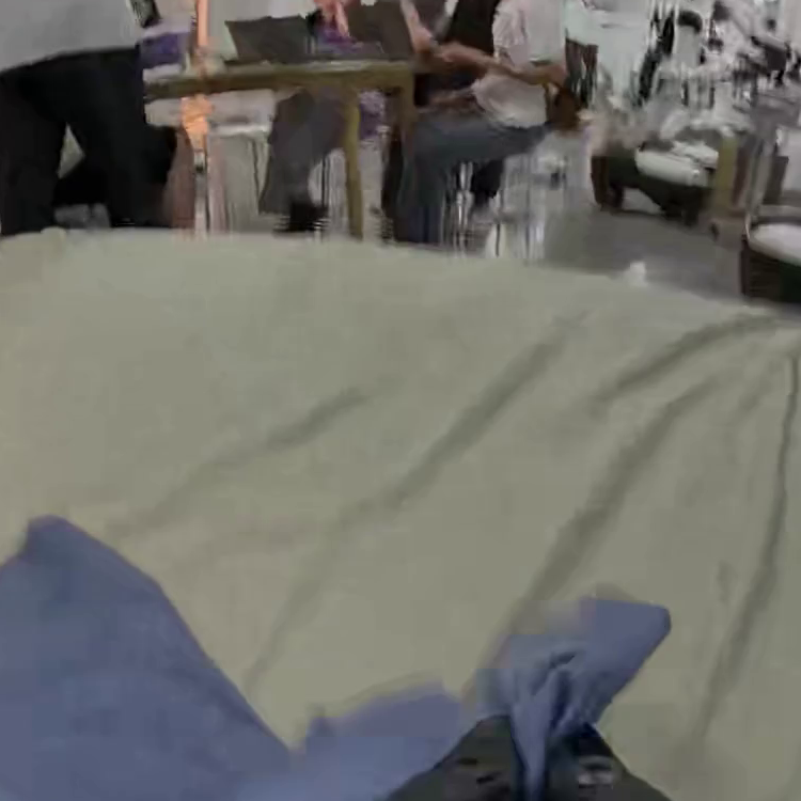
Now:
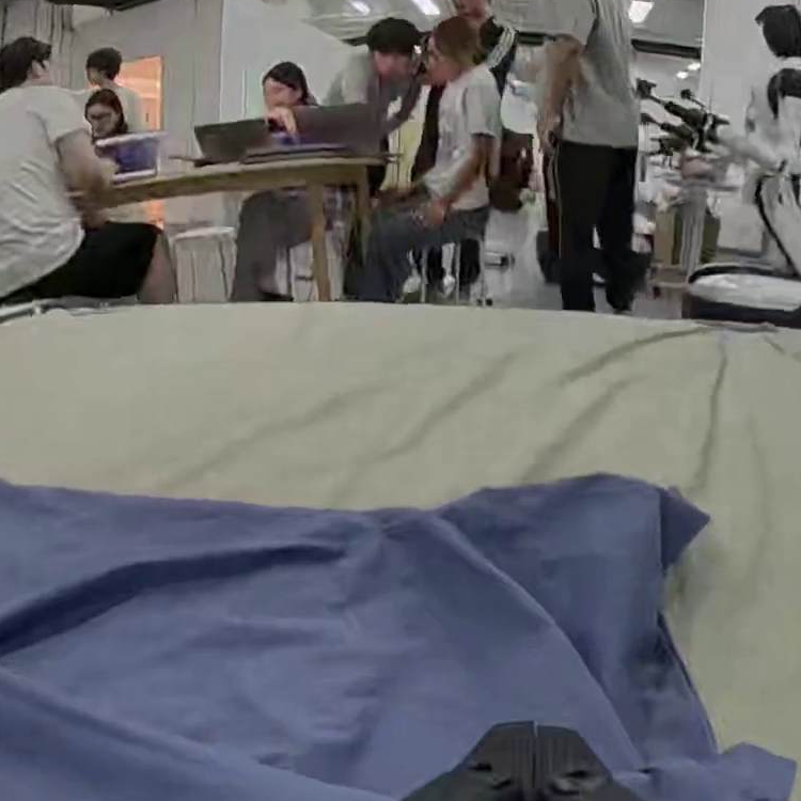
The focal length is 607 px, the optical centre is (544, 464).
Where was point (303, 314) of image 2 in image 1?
[323, 261]
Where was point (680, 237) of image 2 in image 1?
[744, 173]
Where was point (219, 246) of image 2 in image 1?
[252, 145]
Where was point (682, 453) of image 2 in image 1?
[746, 527]
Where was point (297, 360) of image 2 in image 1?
[297, 330]
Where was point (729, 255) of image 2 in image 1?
[794, 200]
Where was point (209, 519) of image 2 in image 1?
[156, 606]
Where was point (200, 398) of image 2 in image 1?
[176, 384]
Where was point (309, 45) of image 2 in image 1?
out of view
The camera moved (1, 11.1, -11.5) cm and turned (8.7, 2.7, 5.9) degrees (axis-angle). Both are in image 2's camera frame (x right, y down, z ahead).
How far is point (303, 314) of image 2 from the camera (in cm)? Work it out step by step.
Match in image 1: (323, 261)
Lens distortion: too large to triangulate
Estimated depth ≈ 95.4 cm
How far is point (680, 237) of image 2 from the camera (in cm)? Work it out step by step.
Match in image 1: (744, 173)
Lens distortion: too large to triangulate
Estimated depth ≈ 411.7 cm
